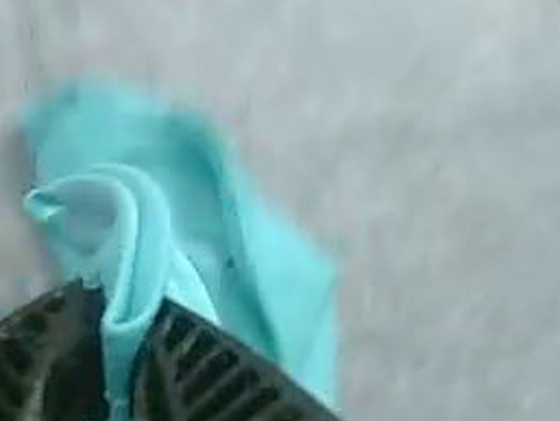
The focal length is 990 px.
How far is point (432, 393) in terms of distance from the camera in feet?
1.371

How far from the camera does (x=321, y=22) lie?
0.456 metres

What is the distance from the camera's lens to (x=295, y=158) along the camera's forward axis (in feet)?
1.396

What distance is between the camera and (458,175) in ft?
1.520

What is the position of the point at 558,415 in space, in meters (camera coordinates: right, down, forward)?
(0.118, 0.087, 0.444)

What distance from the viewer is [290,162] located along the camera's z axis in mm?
423

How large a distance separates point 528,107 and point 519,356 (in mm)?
125

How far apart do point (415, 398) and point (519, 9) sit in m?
0.216

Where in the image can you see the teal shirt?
(221, 249)

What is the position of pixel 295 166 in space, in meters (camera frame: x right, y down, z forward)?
(0.006, -0.019, 0.424)

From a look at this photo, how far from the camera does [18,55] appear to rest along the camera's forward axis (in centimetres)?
38.0

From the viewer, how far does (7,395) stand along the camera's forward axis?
0.109 meters

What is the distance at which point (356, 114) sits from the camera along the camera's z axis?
44.8cm
